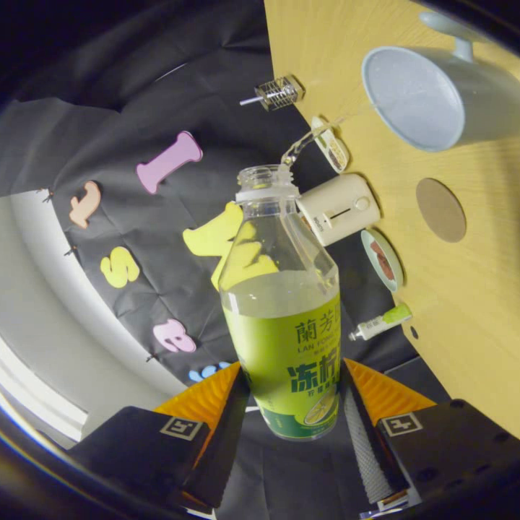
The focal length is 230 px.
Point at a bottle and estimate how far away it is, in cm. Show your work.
Position in the image: (279, 273)
Edge pixels: (222, 305), (339, 300)
Apparent span = √((339 − 222)² + (305 − 300)²) = 117 px
True span ≈ 5.3 cm
Distance = focal length × true span / apparent span = 230 × 5.3 / 117 = 10.4 cm
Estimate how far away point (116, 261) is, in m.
0.83
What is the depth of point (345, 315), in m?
0.94
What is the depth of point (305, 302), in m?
0.10
